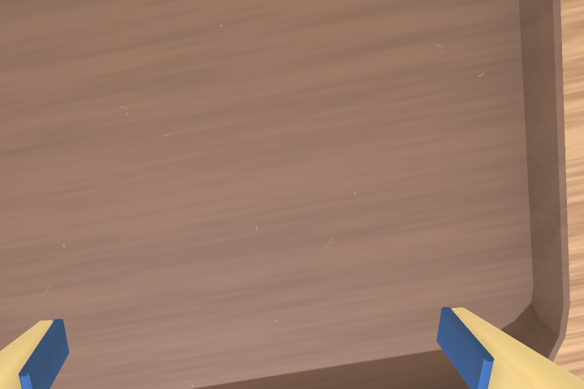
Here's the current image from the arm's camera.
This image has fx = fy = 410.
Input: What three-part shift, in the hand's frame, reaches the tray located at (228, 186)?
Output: 0.007 metres left, 0.015 metres up, 0.075 metres forward
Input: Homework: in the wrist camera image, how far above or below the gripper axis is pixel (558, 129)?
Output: 0.042 metres up
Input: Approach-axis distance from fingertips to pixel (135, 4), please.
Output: 0.085 metres
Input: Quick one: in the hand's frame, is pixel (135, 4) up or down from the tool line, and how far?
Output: 0.085 metres up
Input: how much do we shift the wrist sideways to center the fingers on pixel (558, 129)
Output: 0.112 metres right
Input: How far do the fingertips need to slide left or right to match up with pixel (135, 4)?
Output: 0.042 metres left
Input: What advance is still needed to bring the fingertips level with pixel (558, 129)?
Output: 0.057 metres
